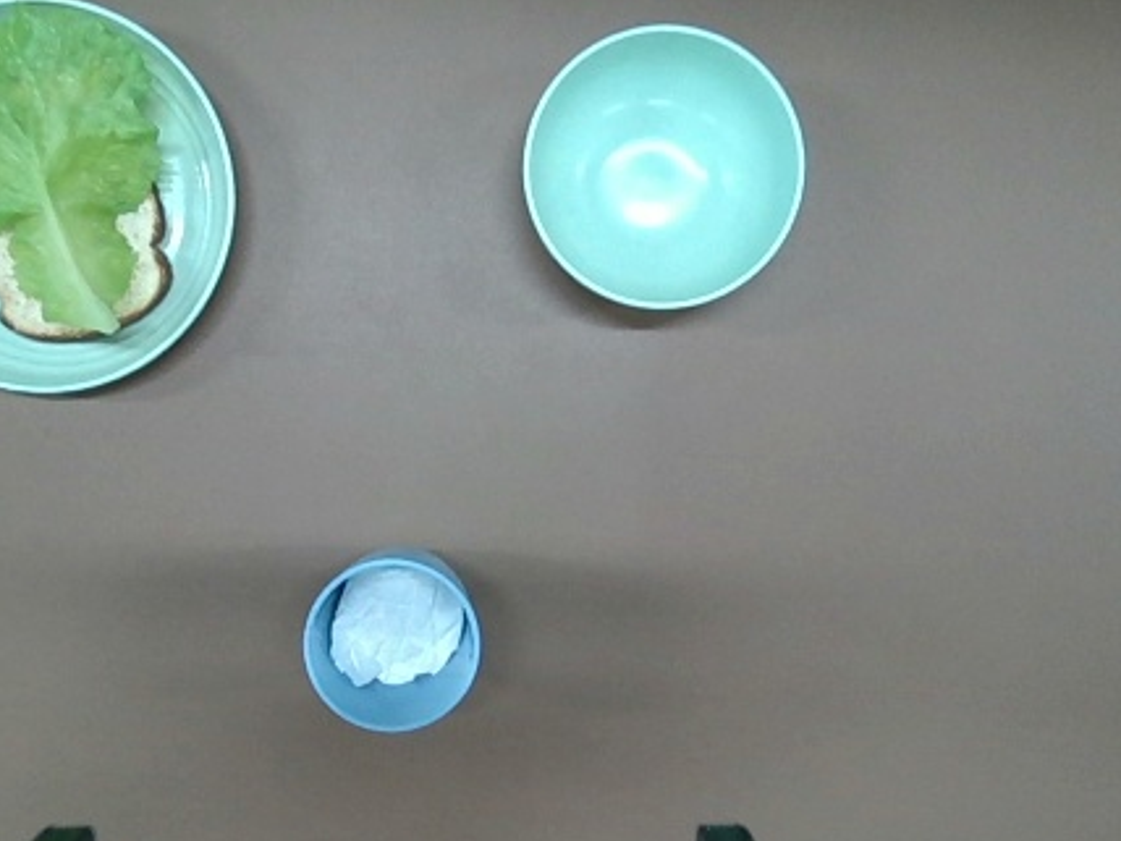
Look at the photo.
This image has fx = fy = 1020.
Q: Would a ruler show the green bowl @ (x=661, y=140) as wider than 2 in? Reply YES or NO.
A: YES
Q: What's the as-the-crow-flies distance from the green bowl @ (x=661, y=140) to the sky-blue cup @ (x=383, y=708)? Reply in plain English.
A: The vector from the green bowl @ (x=661, y=140) to the sky-blue cup @ (x=383, y=708) has a length of 0.32 m.
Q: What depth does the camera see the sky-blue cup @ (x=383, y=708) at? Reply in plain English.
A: The sky-blue cup @ (x=383, y=708) has a depth from the camera of 0.49 m.
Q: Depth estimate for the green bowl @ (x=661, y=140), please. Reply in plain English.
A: The estimated depth of the green bowl @ (x=661, y=140) from the camera is 0.53 m.
